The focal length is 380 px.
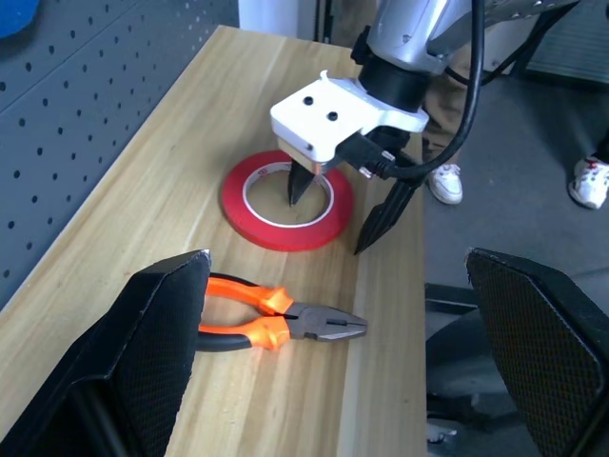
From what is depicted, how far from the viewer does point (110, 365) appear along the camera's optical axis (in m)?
0.058

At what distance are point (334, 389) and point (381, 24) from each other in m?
0.230

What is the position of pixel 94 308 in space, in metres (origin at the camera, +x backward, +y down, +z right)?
(-0.255, 0.054, -0.142)

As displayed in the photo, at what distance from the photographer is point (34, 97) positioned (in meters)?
0.243

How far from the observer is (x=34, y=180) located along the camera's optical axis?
258 mm

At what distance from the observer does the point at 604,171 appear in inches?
51.35

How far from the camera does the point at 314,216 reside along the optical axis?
1.062 ft

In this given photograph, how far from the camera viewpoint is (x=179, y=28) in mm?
418

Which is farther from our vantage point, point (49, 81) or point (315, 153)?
point (49, 81)

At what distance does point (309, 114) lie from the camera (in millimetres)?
214

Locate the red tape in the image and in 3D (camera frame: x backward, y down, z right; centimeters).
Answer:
[285,235], at (-30.1, 0.5, -1.3)

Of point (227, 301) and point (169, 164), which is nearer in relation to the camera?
point (227, 301)

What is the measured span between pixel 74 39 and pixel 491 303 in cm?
31.4

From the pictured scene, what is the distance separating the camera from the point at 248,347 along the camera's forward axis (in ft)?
0.790

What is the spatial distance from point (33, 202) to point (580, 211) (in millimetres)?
1535

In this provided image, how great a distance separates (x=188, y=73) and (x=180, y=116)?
3.37 inches

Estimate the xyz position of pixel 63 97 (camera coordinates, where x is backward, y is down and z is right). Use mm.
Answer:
(-267, -94, -171)

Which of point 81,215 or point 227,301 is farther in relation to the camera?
point 81,215
